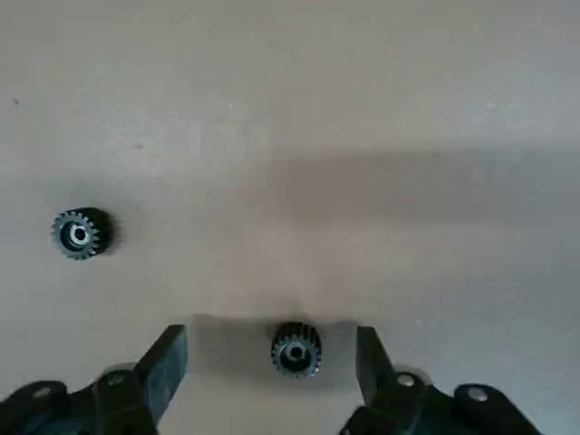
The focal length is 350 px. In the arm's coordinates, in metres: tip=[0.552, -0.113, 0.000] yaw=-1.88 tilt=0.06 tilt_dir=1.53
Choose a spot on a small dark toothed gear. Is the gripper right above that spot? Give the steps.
Small dark toothed gear: at (296, 346)
Going straight down, the gripper lands at: (272, 336)
Gap right in the image ~ 0.010 m
Gap up in the image ~ -0.002 m
Image right, in the arm's axes = (cos(yaw), sin(yaw)) = (cos(-1.88), sin(-1.88)) = (-0.304, -0.953)
Image up, in the arm's axes = (-sin(yaw), cos(yaw)) = (0.953, -0.304)
Move = gap right * image right + gap up * image up = 0.010 * (-0.304, -0.953) + (-0.002) * (0.953, -0.304) = (-0.005, -0.009) m
Target = tip + move = (0.552, -0.113) + (-0.005, -0.009) = (0.547, -0.122) m
Distance to move = sqrt((-0.005)**2 + (-0.009)**2) = 0.010 m
Lined up (within 0.02 m)? 0.010 < 0.02, so yes
